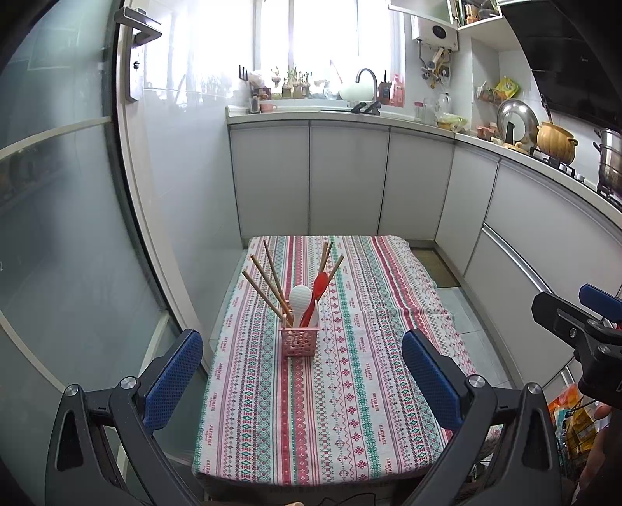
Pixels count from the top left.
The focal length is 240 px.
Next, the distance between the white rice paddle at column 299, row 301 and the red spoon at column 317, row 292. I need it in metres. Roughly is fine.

Approximately 0.04 m.

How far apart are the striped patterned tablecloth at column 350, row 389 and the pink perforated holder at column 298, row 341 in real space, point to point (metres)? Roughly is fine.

Approximately 0.14 m.

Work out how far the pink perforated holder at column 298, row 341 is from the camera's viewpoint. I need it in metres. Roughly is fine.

Approximately 0.46 m.

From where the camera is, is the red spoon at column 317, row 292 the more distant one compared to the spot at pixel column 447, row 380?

Yes.

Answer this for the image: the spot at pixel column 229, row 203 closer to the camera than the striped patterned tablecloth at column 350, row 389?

No.

